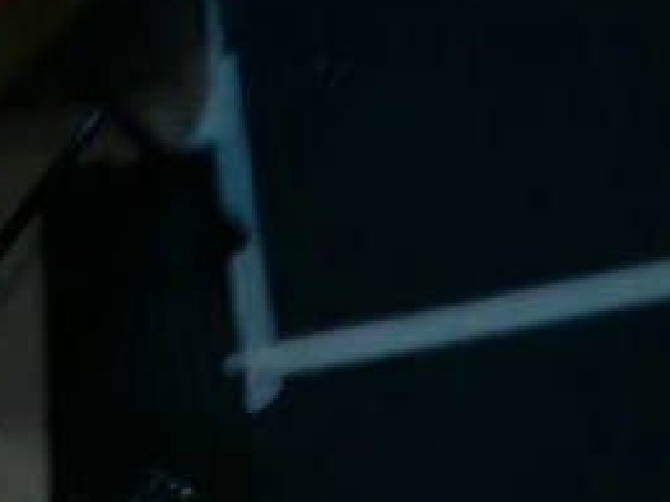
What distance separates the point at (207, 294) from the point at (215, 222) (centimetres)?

about 8.6 centimetres

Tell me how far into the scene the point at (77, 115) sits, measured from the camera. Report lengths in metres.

about 1.164 metres

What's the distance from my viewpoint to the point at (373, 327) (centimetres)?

about 95.2 centimetres

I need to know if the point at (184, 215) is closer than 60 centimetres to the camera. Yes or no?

no

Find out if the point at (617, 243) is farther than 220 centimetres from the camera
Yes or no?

no

